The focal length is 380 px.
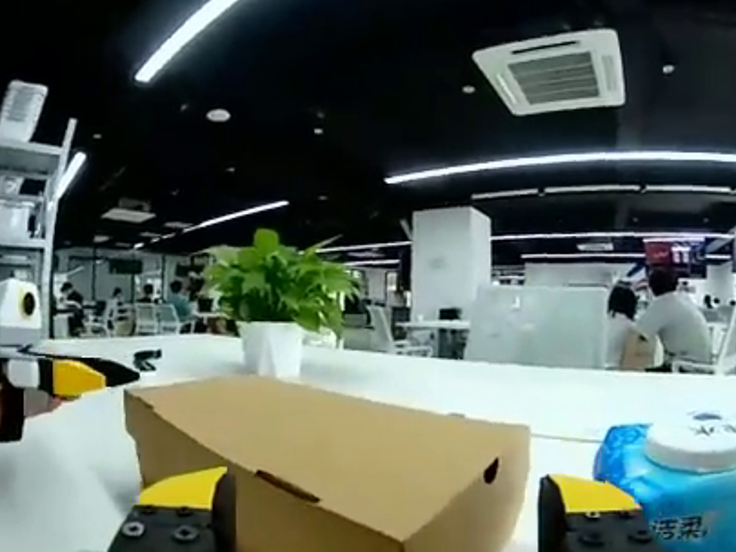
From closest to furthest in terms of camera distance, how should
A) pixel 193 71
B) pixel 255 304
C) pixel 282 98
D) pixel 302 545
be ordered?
pixel 302 545
pixel 255 304
pixel 193 71
pixel 282 98

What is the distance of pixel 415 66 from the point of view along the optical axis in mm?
2503

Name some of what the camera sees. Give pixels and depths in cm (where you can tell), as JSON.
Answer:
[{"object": "potted plant", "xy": [275, 300], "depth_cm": 79.7}, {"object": "blue tissue pack", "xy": [735, 500]}]

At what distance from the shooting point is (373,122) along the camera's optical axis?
3.312 m

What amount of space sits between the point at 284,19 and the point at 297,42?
0.845 ft

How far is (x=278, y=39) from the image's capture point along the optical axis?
2200mm

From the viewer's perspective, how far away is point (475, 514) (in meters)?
0.152

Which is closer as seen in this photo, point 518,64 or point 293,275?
point 293,275

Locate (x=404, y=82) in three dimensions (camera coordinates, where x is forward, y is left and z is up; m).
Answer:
(2.701, -0.275, 1.512)

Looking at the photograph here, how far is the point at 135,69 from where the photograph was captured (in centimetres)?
213.0

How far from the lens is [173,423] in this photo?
0.210 m

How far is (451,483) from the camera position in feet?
0.476

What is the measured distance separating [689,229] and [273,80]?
6.049 m

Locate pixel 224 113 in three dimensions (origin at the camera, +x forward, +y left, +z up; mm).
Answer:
(3070, 1289, 1490)

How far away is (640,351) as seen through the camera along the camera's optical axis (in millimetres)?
2146

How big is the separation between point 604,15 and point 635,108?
3.879 ft

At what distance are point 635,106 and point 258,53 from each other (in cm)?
302.3

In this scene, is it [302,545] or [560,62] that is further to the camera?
[560,62]
